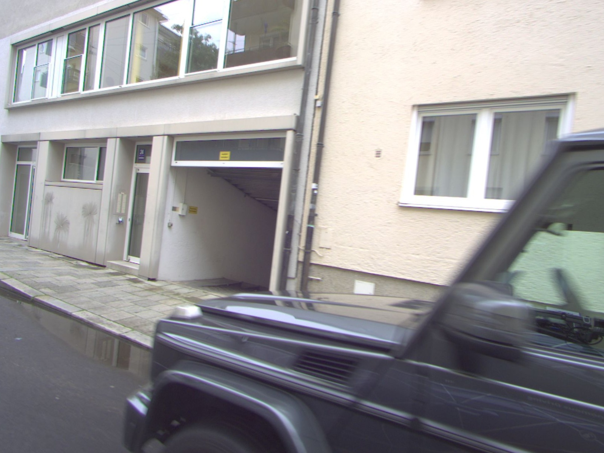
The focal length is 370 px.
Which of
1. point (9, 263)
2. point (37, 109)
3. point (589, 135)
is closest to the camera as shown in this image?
point (589, 135)

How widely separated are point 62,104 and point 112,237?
4292 mm

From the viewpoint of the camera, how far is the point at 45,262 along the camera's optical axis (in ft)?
27.1

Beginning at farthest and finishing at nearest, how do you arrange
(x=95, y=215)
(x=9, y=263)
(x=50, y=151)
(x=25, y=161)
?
(x=25, y=161)
(x=50, y=151)
(x=95, y=215)
(x=9, y=263)

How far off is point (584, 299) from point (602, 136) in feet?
1.64

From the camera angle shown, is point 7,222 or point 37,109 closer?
point 37,109

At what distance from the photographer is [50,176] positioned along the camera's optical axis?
10140 mm

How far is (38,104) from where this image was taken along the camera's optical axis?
10.6 meters

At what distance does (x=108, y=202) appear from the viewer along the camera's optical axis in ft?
27.8

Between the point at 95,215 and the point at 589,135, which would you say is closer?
the point at 589,135

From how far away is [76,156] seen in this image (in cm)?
1062

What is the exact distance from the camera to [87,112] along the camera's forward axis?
9401 mm

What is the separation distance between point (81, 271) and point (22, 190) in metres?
6.60

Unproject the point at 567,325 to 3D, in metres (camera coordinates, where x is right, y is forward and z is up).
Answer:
(1.50, 2.08, -0.54)

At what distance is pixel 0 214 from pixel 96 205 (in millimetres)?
5507

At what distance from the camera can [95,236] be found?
28.4 feet

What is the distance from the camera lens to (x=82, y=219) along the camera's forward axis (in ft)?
29.4

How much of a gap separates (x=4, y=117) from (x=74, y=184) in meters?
5.11

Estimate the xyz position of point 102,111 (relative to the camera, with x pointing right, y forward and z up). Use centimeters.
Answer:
(-482, 906, 266)

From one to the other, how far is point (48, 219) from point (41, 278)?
382cm

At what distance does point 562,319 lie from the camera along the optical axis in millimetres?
1990

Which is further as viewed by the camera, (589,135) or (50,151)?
(50,151)

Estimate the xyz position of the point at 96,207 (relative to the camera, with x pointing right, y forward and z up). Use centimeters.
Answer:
(-477, 867, 41)
